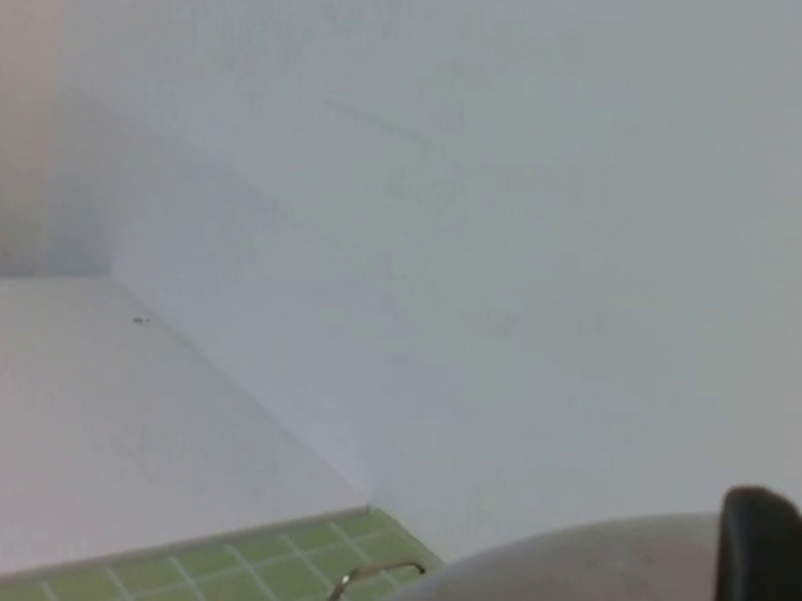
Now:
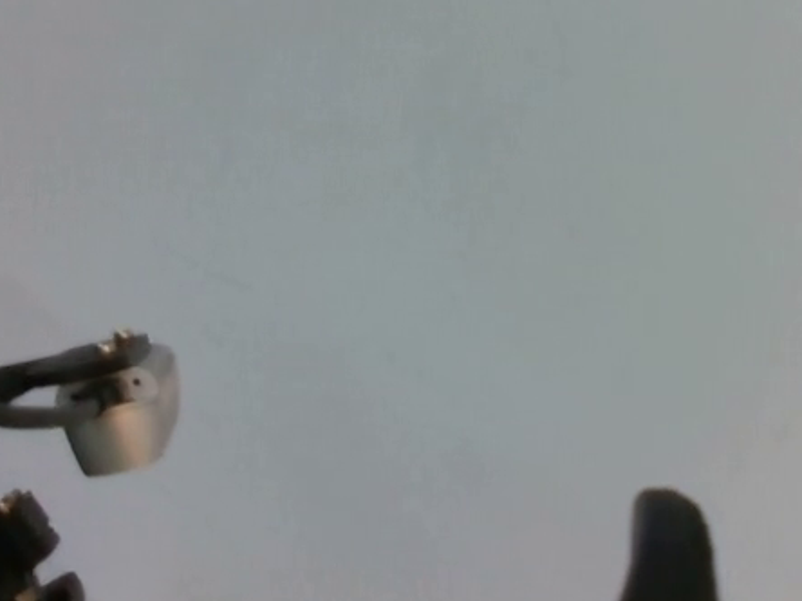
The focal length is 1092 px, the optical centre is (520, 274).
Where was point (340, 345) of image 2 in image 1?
[527, 189]
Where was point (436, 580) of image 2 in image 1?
[641, 418]
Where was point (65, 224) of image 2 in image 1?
[253, 92]
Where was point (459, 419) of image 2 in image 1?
[655, 254]
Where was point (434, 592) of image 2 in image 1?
[640, 430]
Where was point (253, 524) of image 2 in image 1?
[456, 373]
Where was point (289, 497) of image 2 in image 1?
[489, 345]
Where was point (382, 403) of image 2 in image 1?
[574, 244]
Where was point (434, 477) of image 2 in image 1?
[632, 315]
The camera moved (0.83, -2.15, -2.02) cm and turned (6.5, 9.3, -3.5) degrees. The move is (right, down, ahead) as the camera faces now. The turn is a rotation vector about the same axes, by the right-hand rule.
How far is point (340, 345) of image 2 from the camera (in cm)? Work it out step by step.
In image 1: (527, 189)
Lens distortion: small
Corrected for the turn = (527, 189) rotated by (-6.5, -9.3, 3.5) degrees = (350, 308)
Shift in y = 308 - 345 = -37 px
Pixels from centre = 308 - 274 = 34 px
Depth = (focal length * move down - pixels from centre * move ahead) / shift = (1092 * (-2.15) - 34 * (-2.02)) / (-37) = (-2347.8 - (-68.68)) / (-37) = -2279.12 / (-37) = 61.6 cm
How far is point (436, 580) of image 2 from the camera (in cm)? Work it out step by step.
In image 1: (641, 418)
Lens distortion: small
Corrected for the turn = (641, 418) rotated by (-6.5, -9.3, 3.5) degrees = (451, 548)
Shift in y = 548 - 580 = -32 px
Pixels from centre = 548 - 274 = 274 px
Depth = (focal length * move down - pixels from centre * move ahead) / shift = (1092 * (-2.15) - 274 * (-2.02)) / (-32) = (-2347.8 - (-553.48)) / (-32) = -1794.32 / (-32) = 56.1 cm
